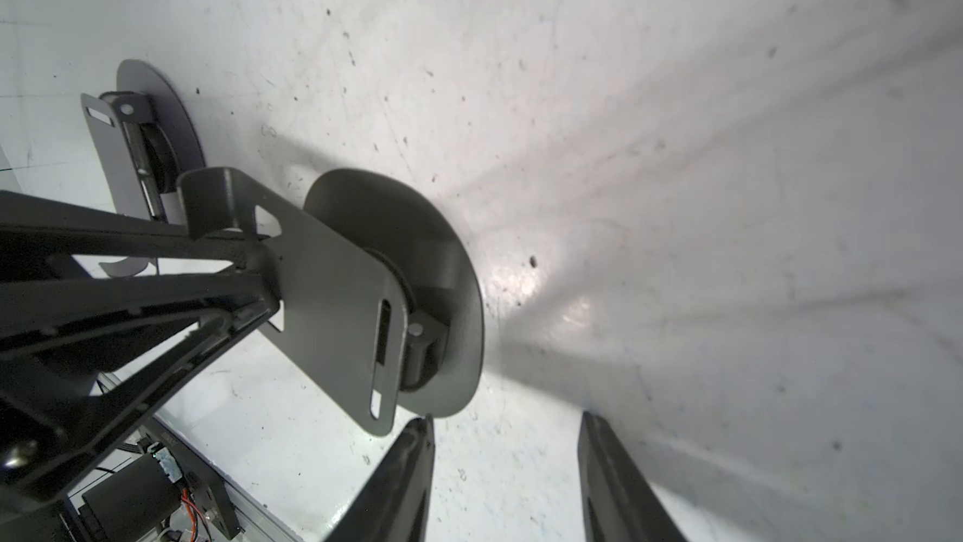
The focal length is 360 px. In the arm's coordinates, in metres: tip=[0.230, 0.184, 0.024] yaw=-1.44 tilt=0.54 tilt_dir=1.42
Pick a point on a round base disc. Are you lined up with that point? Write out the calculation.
Round base disc: at (363, 205)
Spot straight below the gripper: (527, 408)
Gap right in the picture ≈ -0.056 m
Gap up in the picture ≈ 0.049 m
Picture right, in the arm's axes = (cos(yaw), sin(yaw)) = (cos(-1.44), sin(-1.44)) = (0.130, -0.991)
Picture up, in the arm's axes = (-sin(yaw), cos(yaw)) = (0.991, 0.130)
Move = gap right × picture right + gap up × picture up = -0.056 × (0.130, -0.991) + 0.049 × (0.991, 0.130) = (0.041, 0.062) m
Goal = tip + move = (0.230, 0.184) + (0.041, 0.062) = (0.271, 0.246) m
Distance to move = √(0.041² + 0.062²) = 0.074 m
Lined up (within 0.02 m)? 0.074 ≥ 0.02, so no
